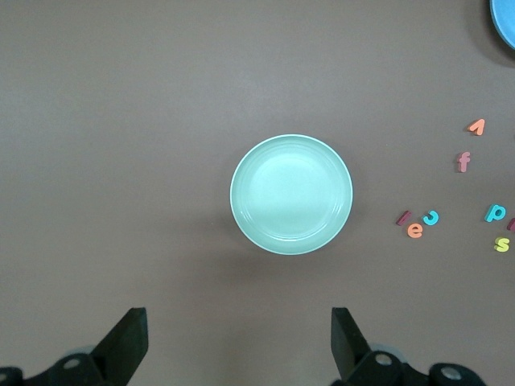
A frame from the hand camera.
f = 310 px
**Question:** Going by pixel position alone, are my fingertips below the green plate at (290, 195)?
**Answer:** yes

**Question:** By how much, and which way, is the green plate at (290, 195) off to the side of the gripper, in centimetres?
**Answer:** right by 6.1 centimetres

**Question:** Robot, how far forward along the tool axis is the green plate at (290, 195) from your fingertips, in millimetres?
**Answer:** 360 millimetres

